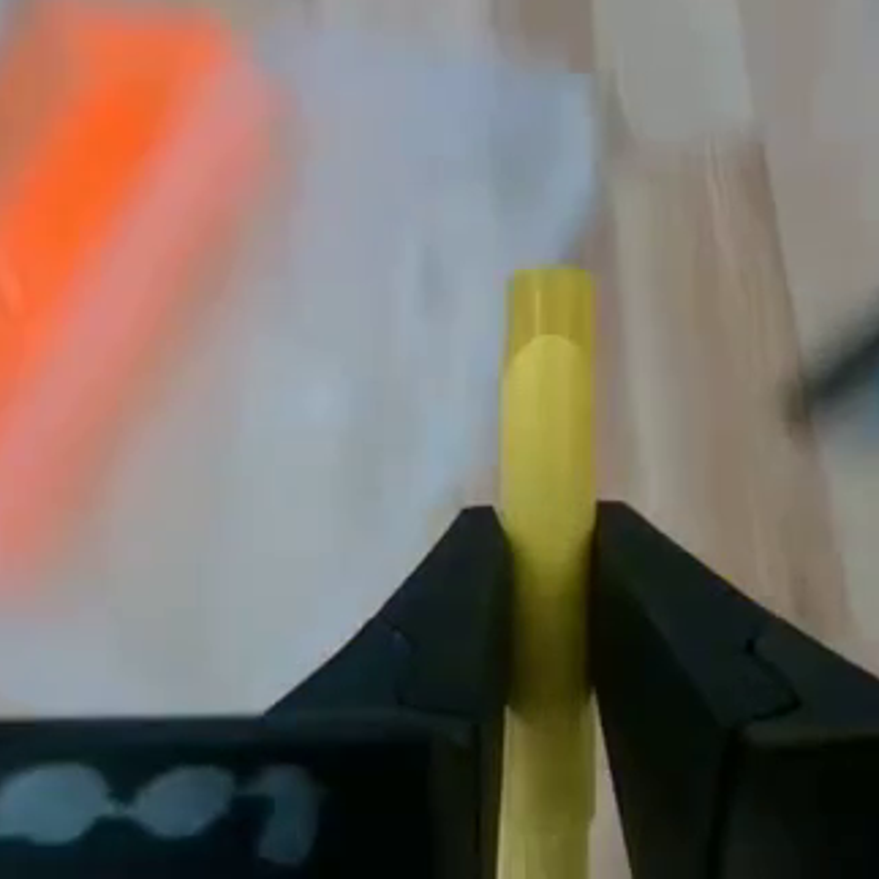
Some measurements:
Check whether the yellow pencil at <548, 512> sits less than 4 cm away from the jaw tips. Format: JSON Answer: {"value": true}
